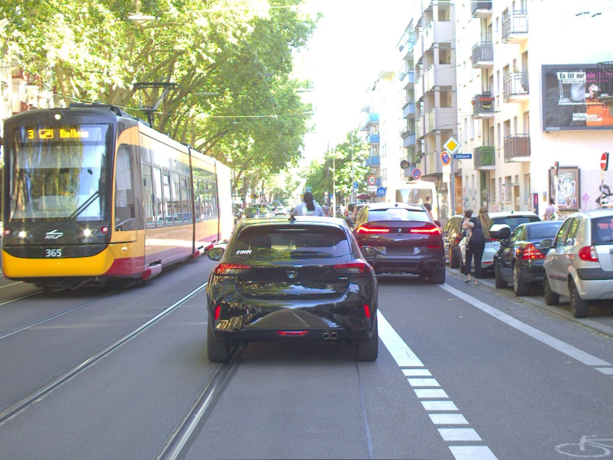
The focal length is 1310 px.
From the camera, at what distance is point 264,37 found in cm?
6108

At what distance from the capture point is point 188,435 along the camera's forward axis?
29.5ft

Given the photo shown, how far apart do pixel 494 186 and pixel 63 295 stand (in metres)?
52.6

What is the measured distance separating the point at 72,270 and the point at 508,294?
7.93 metres

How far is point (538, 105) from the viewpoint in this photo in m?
58.4

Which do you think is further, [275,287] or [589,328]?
[589,328]

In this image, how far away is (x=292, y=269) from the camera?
1223 centimetres

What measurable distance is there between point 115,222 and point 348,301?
40.1ft

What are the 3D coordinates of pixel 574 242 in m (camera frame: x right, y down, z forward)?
(4.09, 0.19, 19.97)

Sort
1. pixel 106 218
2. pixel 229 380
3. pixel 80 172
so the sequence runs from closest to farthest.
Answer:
pixel 229 380 < pixel 106 218 < pixel 80 172

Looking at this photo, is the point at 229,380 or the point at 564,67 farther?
the point at 564,67

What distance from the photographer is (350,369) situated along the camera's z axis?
1248cm

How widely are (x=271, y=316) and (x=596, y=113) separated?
148 ft

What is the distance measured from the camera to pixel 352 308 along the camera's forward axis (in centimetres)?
1234

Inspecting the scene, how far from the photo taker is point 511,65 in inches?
2612

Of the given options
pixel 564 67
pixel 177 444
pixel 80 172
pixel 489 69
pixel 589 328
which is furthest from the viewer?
pixel 489 69

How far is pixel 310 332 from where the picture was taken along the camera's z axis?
40.0 ft

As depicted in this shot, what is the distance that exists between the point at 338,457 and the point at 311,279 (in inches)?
170

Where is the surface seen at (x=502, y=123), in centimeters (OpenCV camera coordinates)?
(1048, -564, 7007)

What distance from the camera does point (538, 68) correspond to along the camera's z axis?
59280mm

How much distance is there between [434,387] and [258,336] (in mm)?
1849

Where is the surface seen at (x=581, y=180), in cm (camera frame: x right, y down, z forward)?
(1165, -207, 5561)

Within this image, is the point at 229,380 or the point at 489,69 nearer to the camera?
the point at 229,380
